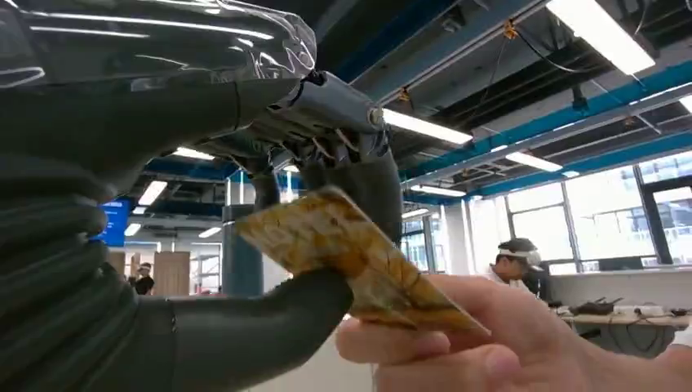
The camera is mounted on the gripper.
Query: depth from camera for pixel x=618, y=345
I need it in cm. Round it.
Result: Roughly 188 cm.
